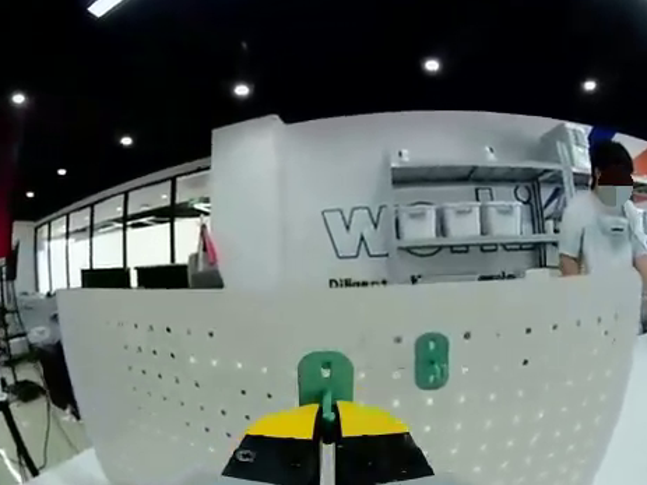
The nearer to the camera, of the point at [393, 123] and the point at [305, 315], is the point at [305, 315].
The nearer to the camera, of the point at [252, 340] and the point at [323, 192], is the point at [252, 340].
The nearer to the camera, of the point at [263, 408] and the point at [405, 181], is the point at [263, 408].
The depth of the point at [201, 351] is 236 mm.
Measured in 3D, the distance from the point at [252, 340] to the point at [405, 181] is 2309 mm.
